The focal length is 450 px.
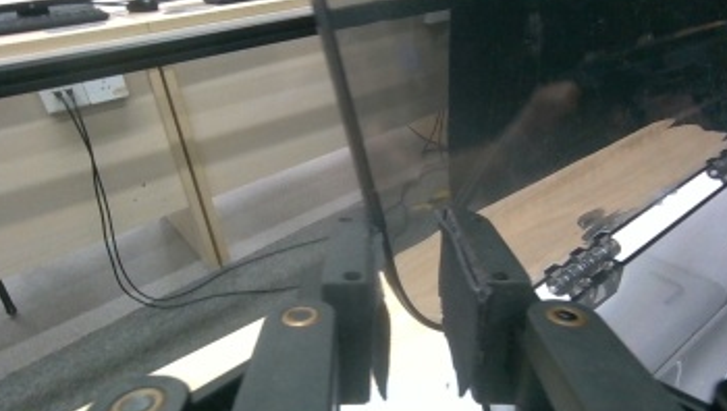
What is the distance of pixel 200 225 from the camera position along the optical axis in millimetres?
1348

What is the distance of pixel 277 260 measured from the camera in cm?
146.2

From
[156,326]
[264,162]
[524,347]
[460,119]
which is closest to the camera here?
[524,347]

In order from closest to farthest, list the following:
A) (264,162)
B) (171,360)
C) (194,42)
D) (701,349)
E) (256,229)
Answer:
(701,349), (194,42), (171,360), (264,162), (256,229)

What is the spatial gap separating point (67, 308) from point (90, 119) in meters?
0.63

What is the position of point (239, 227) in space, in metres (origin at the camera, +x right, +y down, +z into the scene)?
(-0.446, 0.079, 1.630)

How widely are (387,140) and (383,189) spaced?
12 mm

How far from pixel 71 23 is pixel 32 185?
42.1cm

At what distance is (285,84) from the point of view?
1.33 m

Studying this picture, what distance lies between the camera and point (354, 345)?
82mm

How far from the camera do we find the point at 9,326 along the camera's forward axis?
1278 mm

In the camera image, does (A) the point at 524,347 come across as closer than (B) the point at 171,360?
Yes

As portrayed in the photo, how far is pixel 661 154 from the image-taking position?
19.1cm

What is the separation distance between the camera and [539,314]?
0.07 metres

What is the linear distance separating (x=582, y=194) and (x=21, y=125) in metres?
1.16

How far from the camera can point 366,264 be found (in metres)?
0.09

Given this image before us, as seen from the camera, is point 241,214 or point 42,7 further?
point 241,214

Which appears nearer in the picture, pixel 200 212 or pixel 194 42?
pixel 194 42

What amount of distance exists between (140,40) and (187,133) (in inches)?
18.19

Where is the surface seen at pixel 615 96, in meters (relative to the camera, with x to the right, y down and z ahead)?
(0.098, -0.042, 0.175)

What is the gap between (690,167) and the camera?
197 millimetres

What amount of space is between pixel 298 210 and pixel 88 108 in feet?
2.66

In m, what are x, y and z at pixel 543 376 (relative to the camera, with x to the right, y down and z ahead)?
(0.026, 0.025, 0.065)
